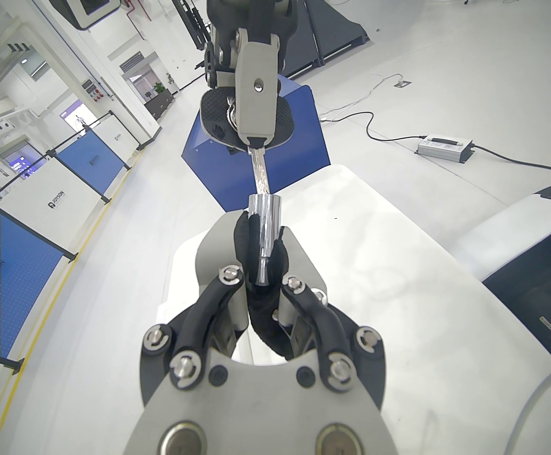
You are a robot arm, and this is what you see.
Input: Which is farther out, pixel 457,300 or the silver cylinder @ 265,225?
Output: pixel 457,300
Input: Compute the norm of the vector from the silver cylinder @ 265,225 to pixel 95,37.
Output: 780.7 centimeters
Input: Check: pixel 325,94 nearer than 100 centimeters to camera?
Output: no
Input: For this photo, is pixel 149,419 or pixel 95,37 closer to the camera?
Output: pixel 149,419
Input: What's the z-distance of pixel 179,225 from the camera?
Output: 201.9 centimeters
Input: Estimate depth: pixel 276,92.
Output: 11.1 centimeters
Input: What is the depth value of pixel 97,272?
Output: 218.5 centimeters
